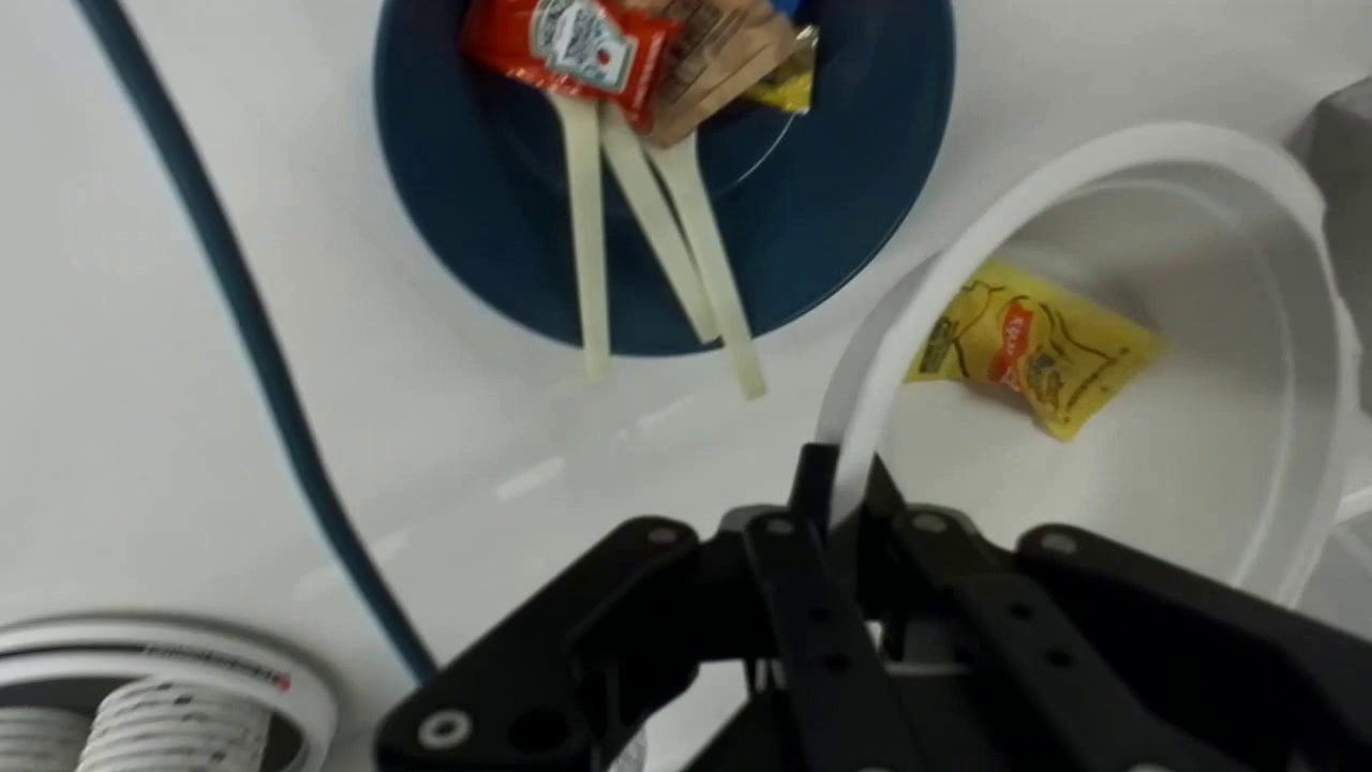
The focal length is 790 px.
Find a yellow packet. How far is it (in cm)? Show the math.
Pixel: (1034, 349)
Opposite edges: (1019, 397), (1065, 288)
Apparent size = √((1065 - 1019)² + (397 - 288)²) = 118 px
True size ≈ 3.0 cm
Depth = focal length · true size / apparent size = 790 · 3.0 / 118 = 20.1 cm
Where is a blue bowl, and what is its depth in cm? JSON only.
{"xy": [847, 226], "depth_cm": 29.1}
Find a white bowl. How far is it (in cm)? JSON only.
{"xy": [1179, 484], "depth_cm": 20.6}
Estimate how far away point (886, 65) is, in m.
0.269
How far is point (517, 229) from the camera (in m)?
0.292
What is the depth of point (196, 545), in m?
0.432
